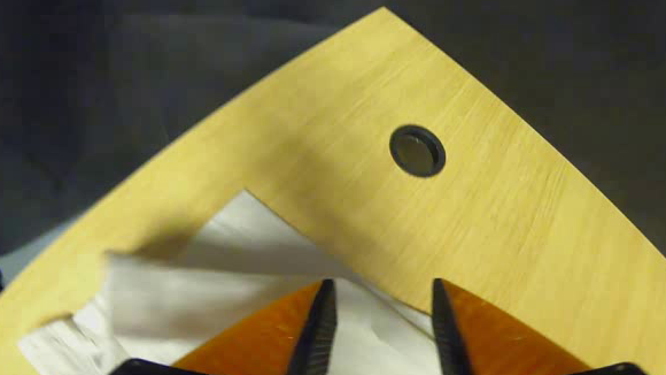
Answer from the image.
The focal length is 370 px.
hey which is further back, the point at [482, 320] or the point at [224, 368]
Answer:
the point at [482, 320]
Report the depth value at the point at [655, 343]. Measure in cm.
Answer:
32.6 cm
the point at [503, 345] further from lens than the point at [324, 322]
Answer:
nope
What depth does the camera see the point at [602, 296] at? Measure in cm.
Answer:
34.8 cm
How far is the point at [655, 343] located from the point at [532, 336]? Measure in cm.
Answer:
49.8 cm
